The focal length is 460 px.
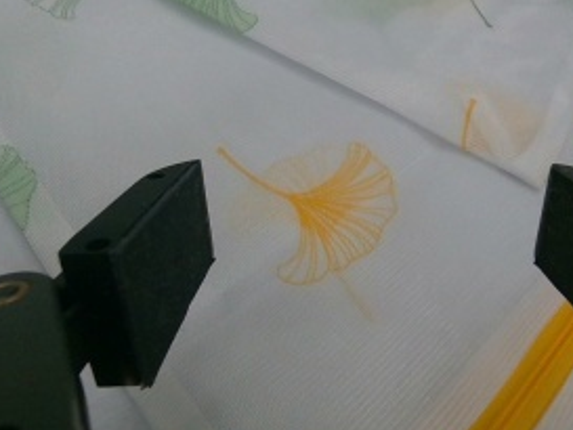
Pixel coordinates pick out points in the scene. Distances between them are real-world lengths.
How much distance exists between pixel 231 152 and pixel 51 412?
109 mm

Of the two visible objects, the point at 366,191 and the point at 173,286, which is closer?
the point at 173,286

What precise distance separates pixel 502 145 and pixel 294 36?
91 mm

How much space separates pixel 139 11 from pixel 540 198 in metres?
0.165

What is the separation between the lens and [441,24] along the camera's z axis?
0.187 meters

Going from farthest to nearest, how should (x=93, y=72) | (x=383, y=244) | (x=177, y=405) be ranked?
(x=93, y=72)
(x=383, y=244)
(x=177, y=405)

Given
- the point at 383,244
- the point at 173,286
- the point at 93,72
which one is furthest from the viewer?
the point at 93,72

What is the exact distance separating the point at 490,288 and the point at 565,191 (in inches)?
2.20

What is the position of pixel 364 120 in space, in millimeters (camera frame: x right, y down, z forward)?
(28, -34, 161)

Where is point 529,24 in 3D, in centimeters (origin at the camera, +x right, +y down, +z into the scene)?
(11.1, -8.7, 19.2)

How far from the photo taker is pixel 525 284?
0.133 m

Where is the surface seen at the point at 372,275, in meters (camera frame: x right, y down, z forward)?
(0.026, 0.018, 0.133)

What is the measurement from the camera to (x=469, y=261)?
13.7cm

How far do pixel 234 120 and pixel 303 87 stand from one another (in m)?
0.030

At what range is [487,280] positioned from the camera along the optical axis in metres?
0.134

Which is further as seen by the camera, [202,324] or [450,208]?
[450,208]

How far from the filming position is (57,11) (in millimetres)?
177

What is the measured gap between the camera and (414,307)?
129mm

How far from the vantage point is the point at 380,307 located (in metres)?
0.129

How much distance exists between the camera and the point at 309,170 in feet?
0.492

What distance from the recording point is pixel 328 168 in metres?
0.151

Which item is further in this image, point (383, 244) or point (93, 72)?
point (93, 72)

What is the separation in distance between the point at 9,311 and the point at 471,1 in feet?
0.686
